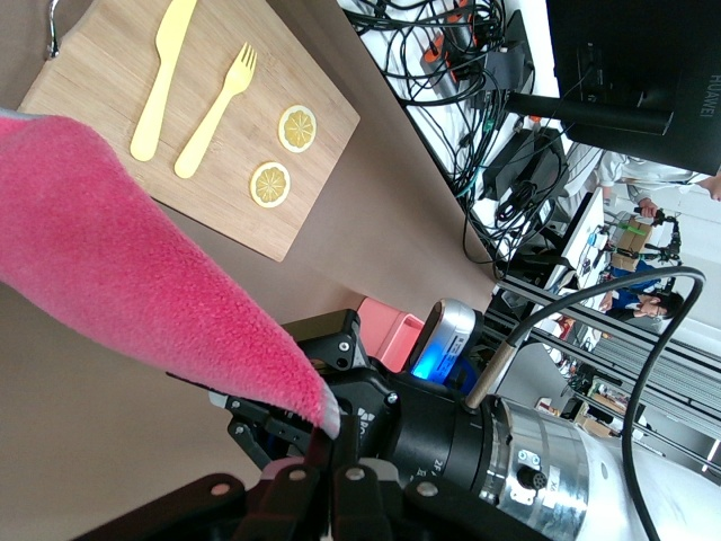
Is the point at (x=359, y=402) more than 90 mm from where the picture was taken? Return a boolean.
True
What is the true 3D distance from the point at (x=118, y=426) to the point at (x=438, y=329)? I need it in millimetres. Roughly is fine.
460 mm.
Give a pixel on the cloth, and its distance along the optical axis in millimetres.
(x=136, y=292), 152 mm
